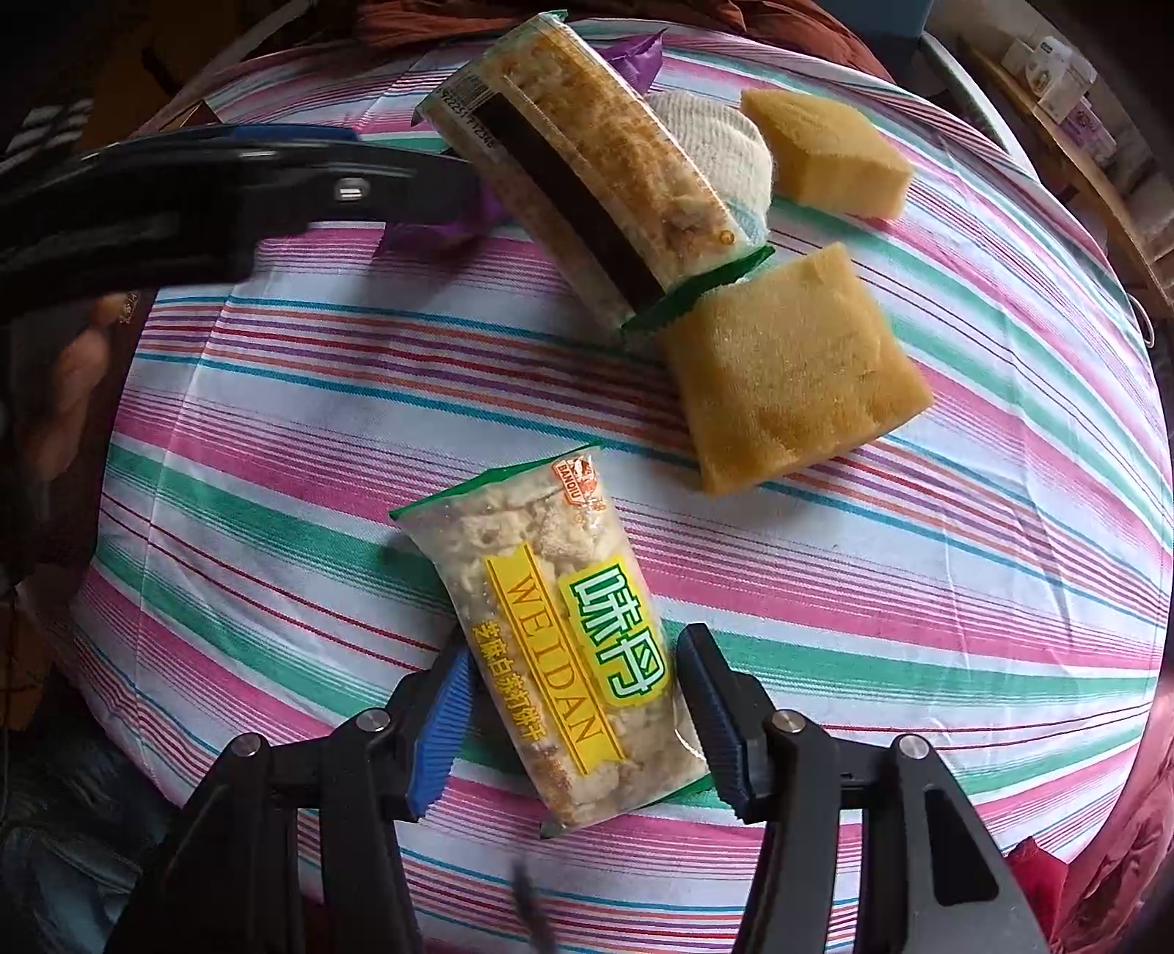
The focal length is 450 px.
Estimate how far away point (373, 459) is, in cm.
14.9
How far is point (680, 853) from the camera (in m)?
0.127
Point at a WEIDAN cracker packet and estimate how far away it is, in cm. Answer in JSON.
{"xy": [558, 632], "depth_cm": 10.6}
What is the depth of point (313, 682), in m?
0.139
